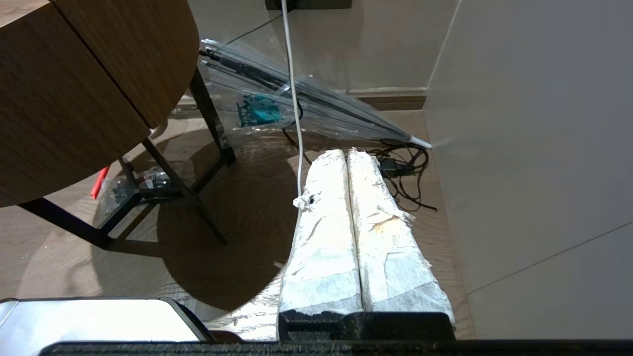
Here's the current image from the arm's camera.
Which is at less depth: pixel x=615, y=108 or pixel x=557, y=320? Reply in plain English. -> Closer: pixel x=615, y=108
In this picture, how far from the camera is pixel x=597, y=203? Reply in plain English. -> Maybe 32.4 centimeters.
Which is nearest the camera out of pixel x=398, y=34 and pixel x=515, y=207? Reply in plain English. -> Should be pixel x=515, y=207.
